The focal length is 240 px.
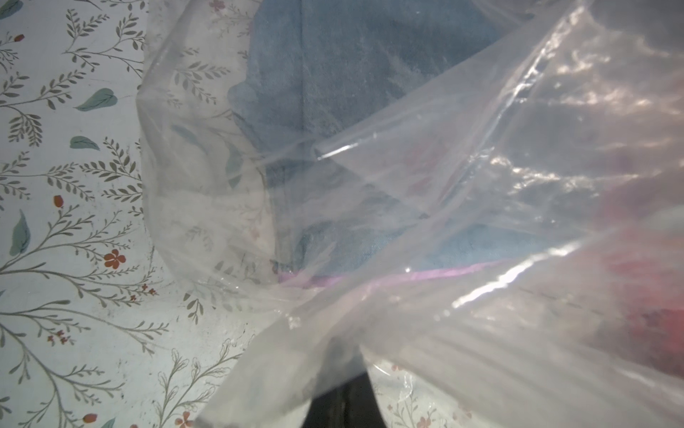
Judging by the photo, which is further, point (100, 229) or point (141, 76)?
point (141, 76)

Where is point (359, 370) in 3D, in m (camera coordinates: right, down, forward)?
(0.006, 0.046, 0.075)

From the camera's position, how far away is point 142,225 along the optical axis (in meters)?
0.20

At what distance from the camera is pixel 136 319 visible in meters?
0.19

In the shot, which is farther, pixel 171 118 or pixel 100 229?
pixel 171 118

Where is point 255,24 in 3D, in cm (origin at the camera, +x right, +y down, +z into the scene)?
(-8.5, -17.5, 23.7)

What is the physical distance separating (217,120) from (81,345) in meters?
0.20

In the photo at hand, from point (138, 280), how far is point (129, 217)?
1.97 inches

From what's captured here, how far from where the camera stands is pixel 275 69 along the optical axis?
0.23 metres

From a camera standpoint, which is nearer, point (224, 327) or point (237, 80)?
point (224, 327)

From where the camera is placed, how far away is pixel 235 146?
0.23m

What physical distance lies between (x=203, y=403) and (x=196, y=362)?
28 millimetres

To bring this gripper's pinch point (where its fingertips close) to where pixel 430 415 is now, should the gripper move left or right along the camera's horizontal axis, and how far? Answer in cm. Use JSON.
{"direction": "right", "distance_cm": 7.5}

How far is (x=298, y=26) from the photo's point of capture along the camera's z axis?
0.23m

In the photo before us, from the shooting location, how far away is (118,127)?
213 millimetres

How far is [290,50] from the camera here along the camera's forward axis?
23.4cm

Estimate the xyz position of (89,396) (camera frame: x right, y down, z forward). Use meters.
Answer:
(-0.184, 0.126, 0.175)

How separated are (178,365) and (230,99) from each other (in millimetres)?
219

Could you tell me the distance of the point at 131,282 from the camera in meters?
0.19

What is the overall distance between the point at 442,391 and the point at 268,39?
13.53 inches

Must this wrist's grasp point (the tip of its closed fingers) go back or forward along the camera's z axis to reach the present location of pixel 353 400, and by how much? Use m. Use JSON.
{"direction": "back", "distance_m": 0.031}

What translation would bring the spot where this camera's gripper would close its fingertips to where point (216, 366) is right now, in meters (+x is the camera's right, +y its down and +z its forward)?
(-0.099, 0.064, 0.094)

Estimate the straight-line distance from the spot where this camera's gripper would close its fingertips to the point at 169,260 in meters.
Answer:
0.18

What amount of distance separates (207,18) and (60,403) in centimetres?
33.1

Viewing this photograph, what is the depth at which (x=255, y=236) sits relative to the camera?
0.699ft
